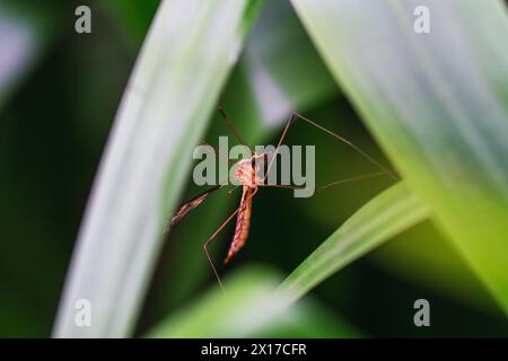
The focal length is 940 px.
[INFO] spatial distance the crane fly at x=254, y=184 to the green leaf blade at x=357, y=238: 4.0 cm
